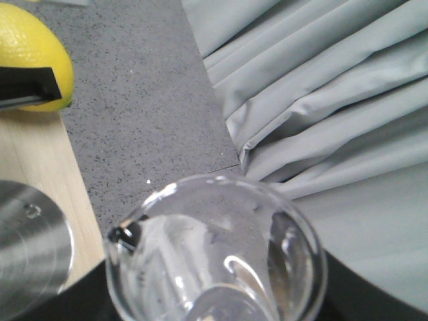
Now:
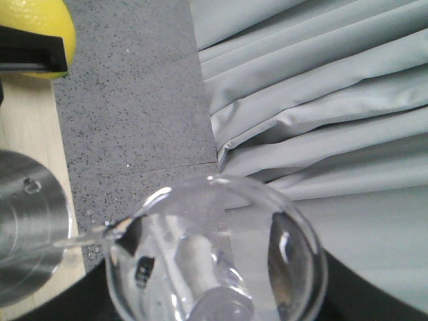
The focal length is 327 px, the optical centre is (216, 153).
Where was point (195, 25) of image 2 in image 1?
[195, 35]
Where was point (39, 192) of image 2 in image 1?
[40, 215]
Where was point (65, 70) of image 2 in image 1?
[60, 97]
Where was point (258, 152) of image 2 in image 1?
[278, 147]
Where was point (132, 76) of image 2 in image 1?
[140, 95]
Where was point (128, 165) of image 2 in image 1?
[149, 181]
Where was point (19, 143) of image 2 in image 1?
[37, 176]
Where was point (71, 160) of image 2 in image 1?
[92, 185]
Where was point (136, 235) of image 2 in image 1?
on the gripper
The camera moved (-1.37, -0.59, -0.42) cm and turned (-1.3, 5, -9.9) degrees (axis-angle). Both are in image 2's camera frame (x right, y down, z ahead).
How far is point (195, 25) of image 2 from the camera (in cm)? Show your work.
Same point in image 1: (195, 35)
Lens distortion: small
Without the rotation = (195, 35) rotated by (1.3, -5, 9.9) degrees = (188, 21)
Shift in x = 188 − 195 = -7 px, too small to triangulate
Depth ≈ 59.4 cm
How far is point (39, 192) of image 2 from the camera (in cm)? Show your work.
Same point in image 1: (40, 215)
Lens distortion: small
Without the rotation = (40, 215) rotated by (1.3, -5, 9.9) degrees = (-6, 175)
Shift in x = -6 − 39 = -45 px
Pixels from centre = -6 − 216 = -222 px
Depth = (focal length × move right − pixels from centre × move ahead) / shift = (327 × (-1.37) − (-222) × (-0.42)) / (-45) = (-447.99 − 93.24) / (-45) = -541.23 / (-45) = 12.0 cm
